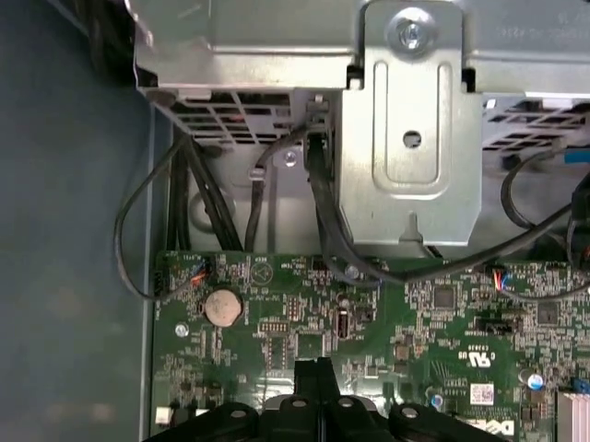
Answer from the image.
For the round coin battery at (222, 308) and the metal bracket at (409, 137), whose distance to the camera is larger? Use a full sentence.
Between the round coin battery at (222, 308) and the metal bracket at (409, 137), the object deeper in the scene is the round coin battery.
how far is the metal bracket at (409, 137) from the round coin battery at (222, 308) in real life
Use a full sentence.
In the real scene, the round coin battery at (222, 308) and the metal bracket at (409, 137) are separated by 132 mm, point to point.
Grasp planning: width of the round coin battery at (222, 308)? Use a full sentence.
Edge to edge, the round coin battery at (222, 308) spans 20 mm.
